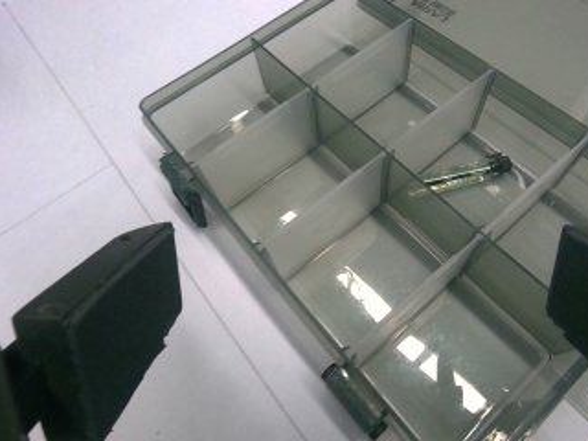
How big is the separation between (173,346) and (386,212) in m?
0.112

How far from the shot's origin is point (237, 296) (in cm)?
18.2

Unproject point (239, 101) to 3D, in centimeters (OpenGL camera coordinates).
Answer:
(-2.9, 6.5, -22.0)

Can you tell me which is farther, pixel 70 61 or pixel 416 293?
pixel 70 61

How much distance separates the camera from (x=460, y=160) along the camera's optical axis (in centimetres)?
19.3

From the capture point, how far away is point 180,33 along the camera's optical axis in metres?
0.271

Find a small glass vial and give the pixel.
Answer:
(456, 175)

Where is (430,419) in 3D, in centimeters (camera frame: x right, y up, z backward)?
(5.2, -7.6, -14.7)

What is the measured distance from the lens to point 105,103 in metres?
0.251

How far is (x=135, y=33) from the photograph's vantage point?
27.7cm

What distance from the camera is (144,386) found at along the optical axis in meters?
0.170

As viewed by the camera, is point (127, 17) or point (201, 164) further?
point (127, 17)

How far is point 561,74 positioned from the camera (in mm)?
208

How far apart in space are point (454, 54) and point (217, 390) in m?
0.181

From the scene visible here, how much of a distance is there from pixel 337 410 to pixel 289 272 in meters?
0.058

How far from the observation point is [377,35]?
0.755 ft

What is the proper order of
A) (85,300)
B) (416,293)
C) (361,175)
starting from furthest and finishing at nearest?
(361,175) > (416,293) > (85,300)

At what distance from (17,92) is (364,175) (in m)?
0.240

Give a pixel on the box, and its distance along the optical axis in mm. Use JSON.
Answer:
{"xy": [370, 210], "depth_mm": 184}
